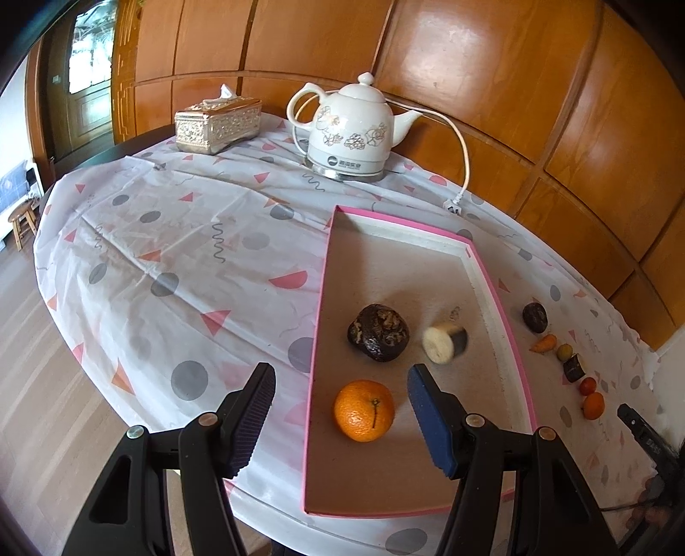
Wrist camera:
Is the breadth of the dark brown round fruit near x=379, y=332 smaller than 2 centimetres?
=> no
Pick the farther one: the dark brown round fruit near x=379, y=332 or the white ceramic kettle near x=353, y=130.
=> the white ceramic kettle
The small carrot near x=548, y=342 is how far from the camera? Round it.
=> 26 centimetres
